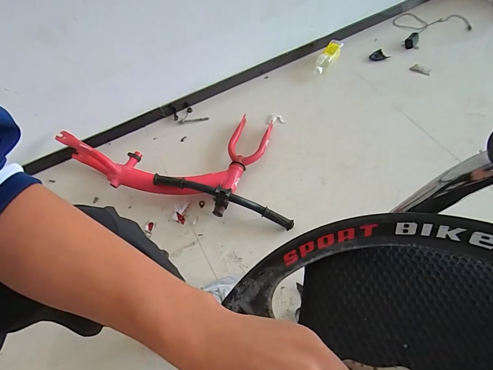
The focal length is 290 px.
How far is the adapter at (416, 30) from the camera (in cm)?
119.3
